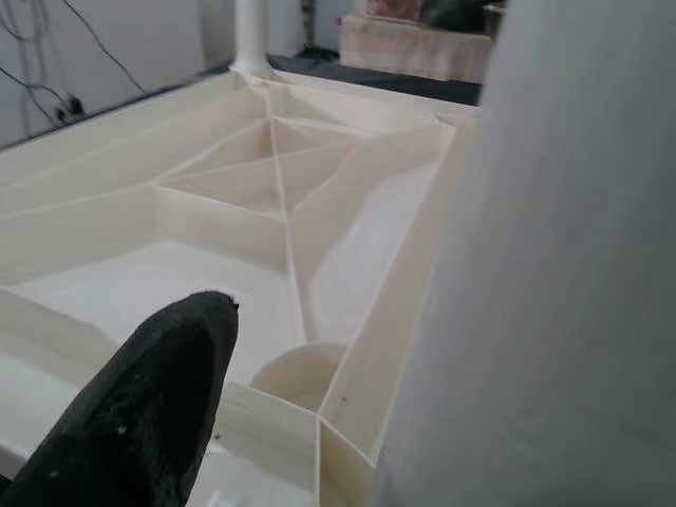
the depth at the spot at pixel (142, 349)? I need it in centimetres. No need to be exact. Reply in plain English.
Depth: 7 cm.
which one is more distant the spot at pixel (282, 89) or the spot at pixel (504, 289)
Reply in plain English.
The spot at pixel (282, 89), it's more distant.
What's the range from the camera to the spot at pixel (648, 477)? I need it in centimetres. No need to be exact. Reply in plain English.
That's 6 cm.
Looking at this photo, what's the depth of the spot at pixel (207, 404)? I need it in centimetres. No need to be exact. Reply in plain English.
8 cm.
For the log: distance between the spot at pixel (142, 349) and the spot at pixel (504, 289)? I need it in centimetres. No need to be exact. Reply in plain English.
Roughly 6 cm in a straight line.
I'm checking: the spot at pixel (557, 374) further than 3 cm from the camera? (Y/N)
Y.
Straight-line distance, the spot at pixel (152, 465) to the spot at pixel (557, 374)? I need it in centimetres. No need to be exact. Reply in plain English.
6 cm
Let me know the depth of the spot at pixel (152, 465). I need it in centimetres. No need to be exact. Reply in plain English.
I'd estimate 7 cm.
